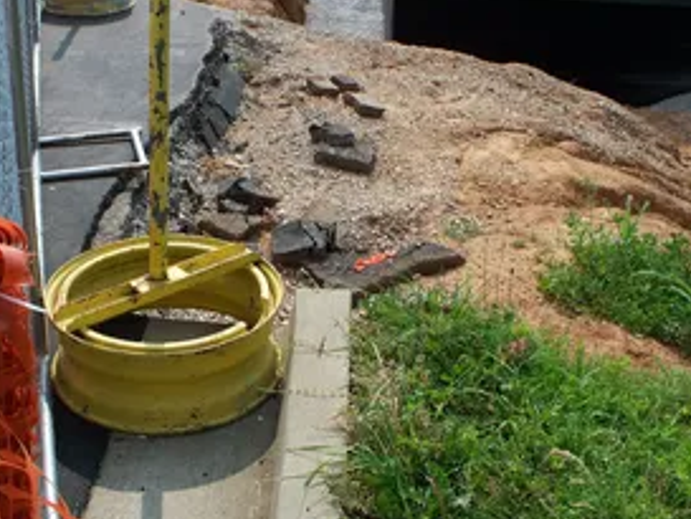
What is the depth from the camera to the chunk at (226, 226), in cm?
341.1
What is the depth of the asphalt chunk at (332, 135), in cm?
418.7
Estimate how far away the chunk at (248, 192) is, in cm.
359.8
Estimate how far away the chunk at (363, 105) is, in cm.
463.8
